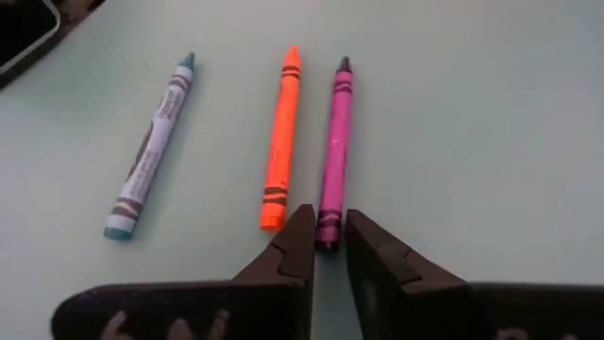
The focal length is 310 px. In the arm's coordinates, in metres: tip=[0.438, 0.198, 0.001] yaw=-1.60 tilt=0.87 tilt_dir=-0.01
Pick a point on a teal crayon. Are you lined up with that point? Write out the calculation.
Teal crayon: at (152, 152)
Where the gripper would land, going straight down: (335, 222)
Offset right in the image ≈ -0.067 m
Offset up in the image ≈ 0.023 m
Image right, in the arm's axes = (cos(yaw), sin(yaw)) = (cos(-1.60), sin(-1.60)) = (-0.029, -1.000)
Image up, in the arm's axes = (-sin(yaw), cos(yaw)) = (1.000, -0.029)
Move = offset right × image right + offset up × image up = -0.067 × (-0.029, -1.000) + 0.023 × (1.000, -0.029) = (0.025, 0.066) m
Goal = tip + move = (0.438, 0.198) + (0.025, 0.066) = (0.463, 0.264) m
Length of the move = √(0.025² + 0.066²) = 0.071 m
Lined up (within 0.02 m)? 0.071 ≥ 0.02, so no
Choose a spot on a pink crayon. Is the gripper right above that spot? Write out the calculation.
Pink crayon: at (335, 142)
Where the gripper would land, going straight down: (335, 222)
Offset right in the image ≈ 0.001 m
Offset up in the image ≈ 0.027 m
Image right, in the arm's axes = (cos(yaw), sin(yaw)) = (cos(-1.60), sin(-1.60)) = (-0.029, -1.000)
Image up, in the arm's axes = (-sin(yaw), cos(yaw)) = (1.000, -0.029)
Move = offset right × image right + offset up × image up = 0.001 × (-0.029, -1.000) + 0.027 × (1.000, -0.029) = (0.027, -0.002) m
Goal = tip + move = (0.438, 0.198) + (0.027, -0.002) = (0.465, 0.196) m
Length of the move = √(0.027² + (-0.002)²) = 0.027 m
Lined up (within 0.02 m)? 0.027 ≥ 0.02, so no
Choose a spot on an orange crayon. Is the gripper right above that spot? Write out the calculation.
Orange crayon: at (280, 142)
Where the gripper would land, going straight down: (335, 222)
Offset right in the image ≈ -0.019 m
Offset up in the image ≈ 0.026 m
Image right, in the arm's axes = (cos(yaw), sin(yaw)) = (cos(-1.60), sin(-1.60)) = (-0.029, -1.000)
Image up, in the arm's axes = (-sin(yaw), cos(yaw)) = (1.000, -0.029)
Move = offset right × image right + offset up × image up = -0.019 × (-0.029, -1.000) + 0.026 × (1.000, -0.029) = (0.027, 0.018) m
Goal = tip + move = (0.438, 0.198) + (0.027, 0.018) = (0.465, 0.216) m
Length of the move = √(0.027² + 0.018²) = 0.032 m
Lined up (within 0.02 m)? 0.032 ≥ 0.02, so no
